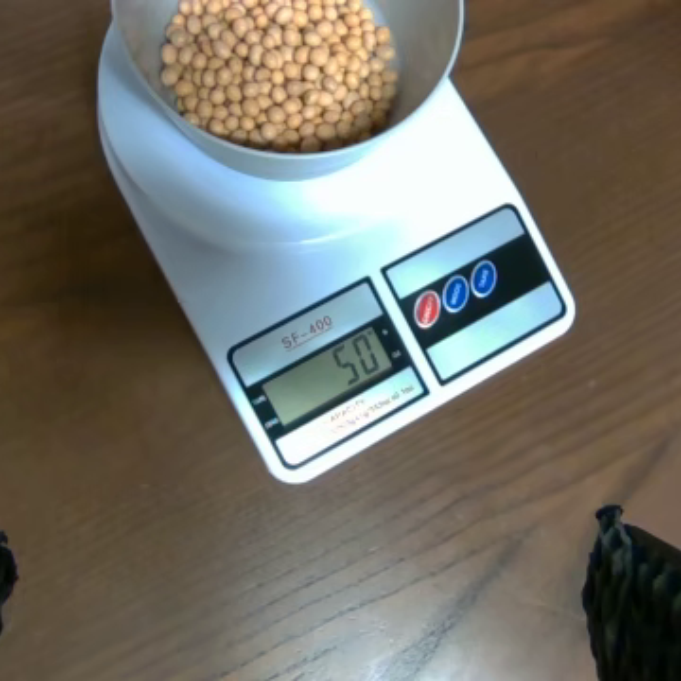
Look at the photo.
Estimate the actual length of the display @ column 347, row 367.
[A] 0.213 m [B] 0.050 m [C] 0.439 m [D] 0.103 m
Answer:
B
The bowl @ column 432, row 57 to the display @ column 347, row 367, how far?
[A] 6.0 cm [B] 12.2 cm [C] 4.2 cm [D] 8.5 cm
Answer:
B
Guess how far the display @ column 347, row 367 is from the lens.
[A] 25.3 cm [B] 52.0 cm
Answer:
A
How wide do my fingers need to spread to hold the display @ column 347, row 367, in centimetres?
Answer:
1.9 cm
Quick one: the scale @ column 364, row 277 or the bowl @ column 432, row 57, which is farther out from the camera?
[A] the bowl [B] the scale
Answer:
B
